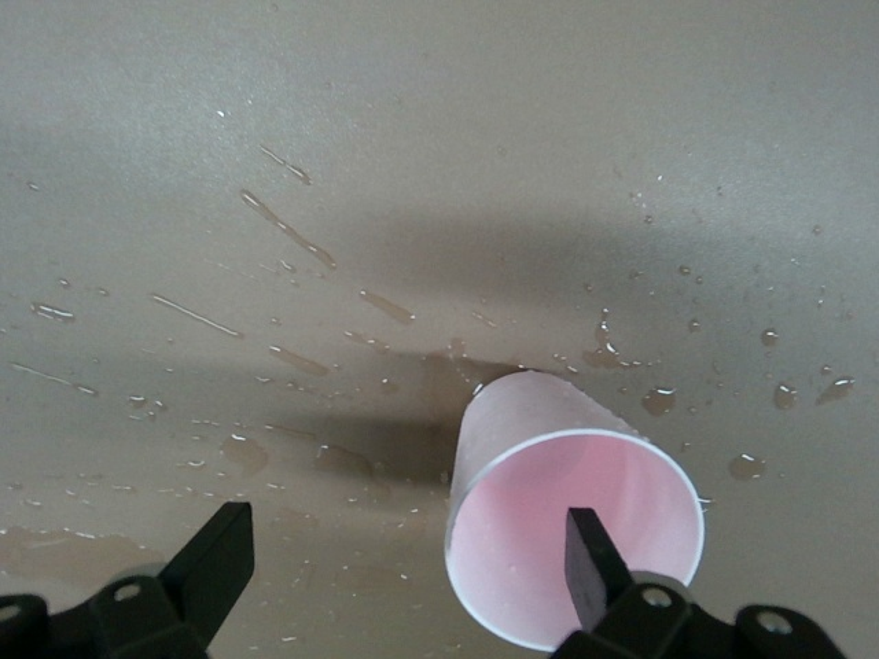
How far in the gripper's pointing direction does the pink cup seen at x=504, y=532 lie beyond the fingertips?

~40 millimeters

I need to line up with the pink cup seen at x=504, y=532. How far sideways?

right: 34 millimeters

